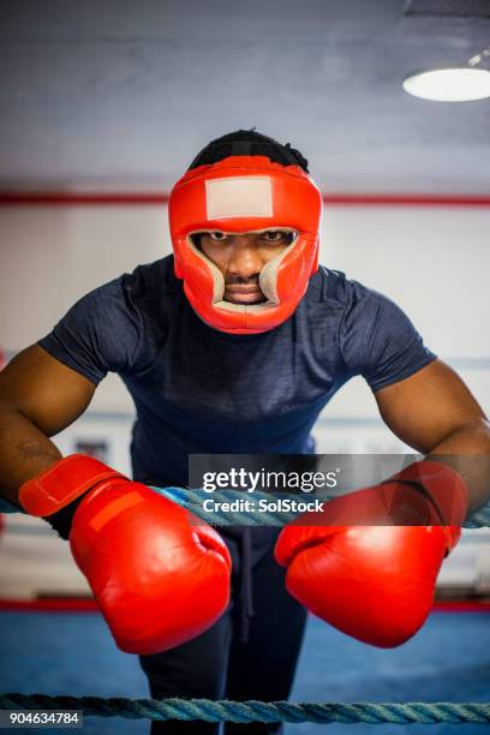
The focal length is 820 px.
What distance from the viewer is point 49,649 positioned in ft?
8.66

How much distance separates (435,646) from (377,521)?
218 cm

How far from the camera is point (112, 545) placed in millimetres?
671

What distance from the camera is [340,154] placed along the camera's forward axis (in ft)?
7.15

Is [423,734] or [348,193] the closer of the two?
[423,734]

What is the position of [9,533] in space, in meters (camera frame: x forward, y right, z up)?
(3.04, -0.88, -0.62)

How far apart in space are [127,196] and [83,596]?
1.49 m

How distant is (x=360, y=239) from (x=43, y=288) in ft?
3.60

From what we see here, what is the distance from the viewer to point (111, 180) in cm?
257

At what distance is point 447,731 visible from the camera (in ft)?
6.63

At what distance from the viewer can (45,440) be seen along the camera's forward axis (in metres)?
0.82

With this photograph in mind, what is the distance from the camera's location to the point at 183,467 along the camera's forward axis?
106 centimetres

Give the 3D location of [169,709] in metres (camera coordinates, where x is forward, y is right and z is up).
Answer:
(0.79, -0.07, -0.33)

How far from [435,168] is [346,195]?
437 mm

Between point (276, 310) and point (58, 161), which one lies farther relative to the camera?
point (58, 161)

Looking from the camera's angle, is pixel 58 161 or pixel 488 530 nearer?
pixel 58 161

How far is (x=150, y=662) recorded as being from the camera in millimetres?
1030

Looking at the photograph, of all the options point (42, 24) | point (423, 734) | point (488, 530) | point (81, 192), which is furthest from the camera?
point (488, 530)

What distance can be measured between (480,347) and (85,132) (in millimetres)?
1538

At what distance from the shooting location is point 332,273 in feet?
3.44

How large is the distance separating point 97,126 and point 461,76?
0.89 m

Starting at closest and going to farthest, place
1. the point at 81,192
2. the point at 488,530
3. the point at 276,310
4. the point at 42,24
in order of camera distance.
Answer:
the point at 276,310, the point at 42,24, the point at 81,192, the point at 488,530

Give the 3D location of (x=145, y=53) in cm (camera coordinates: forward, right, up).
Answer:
(157, -19, 60)
